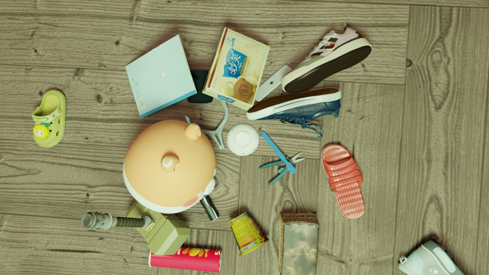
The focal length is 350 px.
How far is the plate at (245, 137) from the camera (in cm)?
111.6
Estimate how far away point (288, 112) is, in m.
1.020
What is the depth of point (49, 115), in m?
1.084
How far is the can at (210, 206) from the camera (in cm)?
112.0
